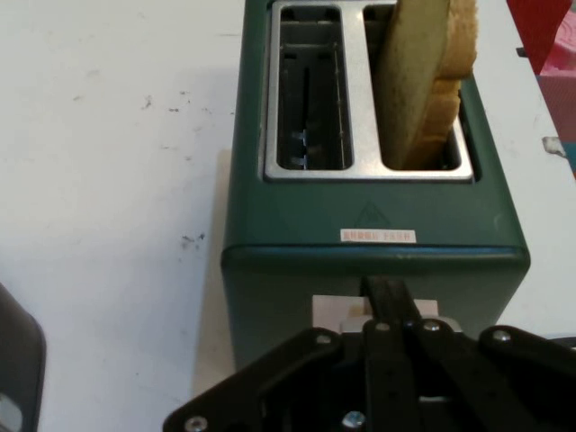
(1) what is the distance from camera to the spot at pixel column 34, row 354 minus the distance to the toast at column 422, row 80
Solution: 9.3 centimetres.
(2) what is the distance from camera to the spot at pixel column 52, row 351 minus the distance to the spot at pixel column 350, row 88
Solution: 9.4 centimetres.
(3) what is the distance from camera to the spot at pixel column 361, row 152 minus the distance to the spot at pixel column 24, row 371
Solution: -8.1 centimetres.
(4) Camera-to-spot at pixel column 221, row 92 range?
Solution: 53.9 centimetres.
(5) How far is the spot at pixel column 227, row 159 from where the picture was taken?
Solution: 48.4 centimetres.
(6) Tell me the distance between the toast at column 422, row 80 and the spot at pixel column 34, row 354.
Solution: 29.3 centimetres.
